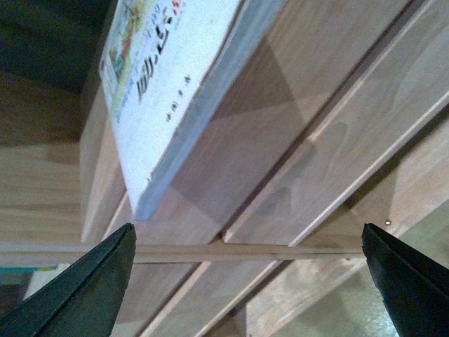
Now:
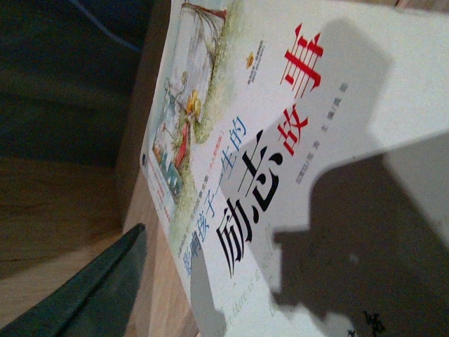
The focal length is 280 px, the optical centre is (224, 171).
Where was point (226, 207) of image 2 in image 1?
[143, 64]
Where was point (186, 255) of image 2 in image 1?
[118, 111]
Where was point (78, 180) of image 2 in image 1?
[44, 96]
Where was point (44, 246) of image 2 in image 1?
[6, 136]
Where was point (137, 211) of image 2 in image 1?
[93, 117]
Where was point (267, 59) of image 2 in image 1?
out of view
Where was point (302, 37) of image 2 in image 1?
out of view
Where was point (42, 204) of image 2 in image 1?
[7, 106]
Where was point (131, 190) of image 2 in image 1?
[91, 103]
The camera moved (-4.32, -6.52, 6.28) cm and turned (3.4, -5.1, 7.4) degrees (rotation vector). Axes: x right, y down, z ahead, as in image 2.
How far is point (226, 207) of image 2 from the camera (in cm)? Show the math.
In image 1: (143, 64)
Lens distortion: small
With the camera's turn undone = (143, 64) rotated by (-3.4, 5.1, -7.4) degrees = (159, 94)
Disparity in y = 94 - 207 = -113 px
Pixels from centre = 94 - 171 = -77 px
Depth = (focal length * move down - pixels from centre * move ahead) / disparity = (280 * (-6.52) - (-77) * 6.28) / (-113) = (-1825.6 - (-483.56)) / (-113) = -1342.04 / (-113) = 11.9 cm
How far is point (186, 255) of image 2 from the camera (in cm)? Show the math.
In image 1: (118, 111)
Lens distortion: small
With the camera's turn undone = (118, 111) rotated by (-3.4, 5.1, -7.4) degrees = (141, 142)
Disparity in y = 142 - 255 = -113 px
Pixels from centre = 142 - 171 = -29 px
Depth = (focal length * move down - pixels from centre * move ahead) / disparity = (280 * (-6.52) - (-29) * 6.28) / (-113) = (-1825.6 - (-182.12)) / (-113) = -1643.48 / (-113) = 14.5 cm
